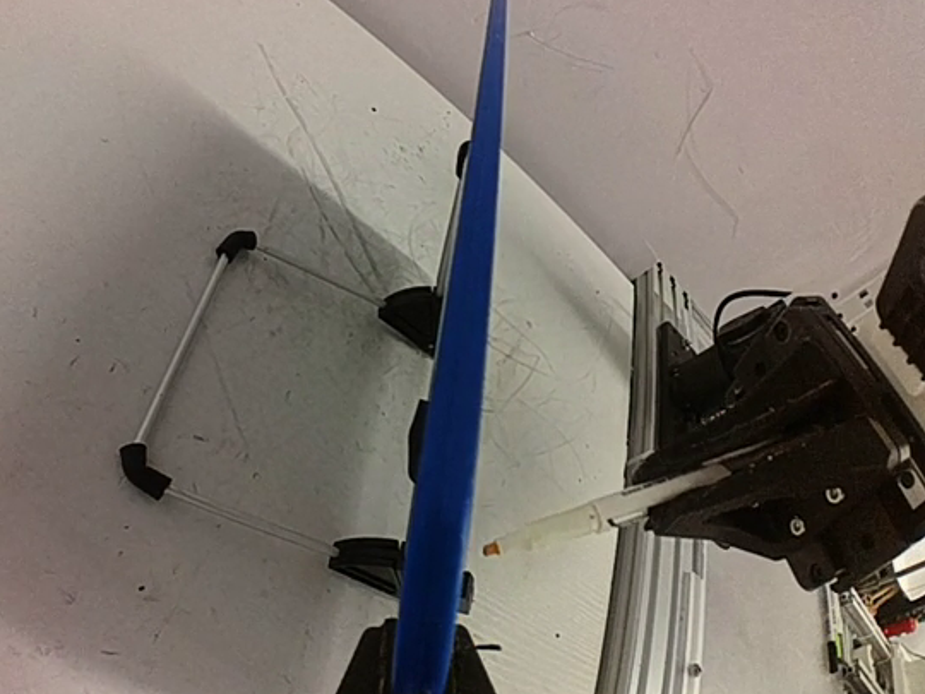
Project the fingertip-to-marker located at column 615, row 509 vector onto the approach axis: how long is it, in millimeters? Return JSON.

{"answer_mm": 58}

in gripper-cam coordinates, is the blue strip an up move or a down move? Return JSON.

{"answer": "up"}

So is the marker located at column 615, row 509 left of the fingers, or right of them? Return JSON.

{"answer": "right"}

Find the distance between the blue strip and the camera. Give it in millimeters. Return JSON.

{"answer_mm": 60}

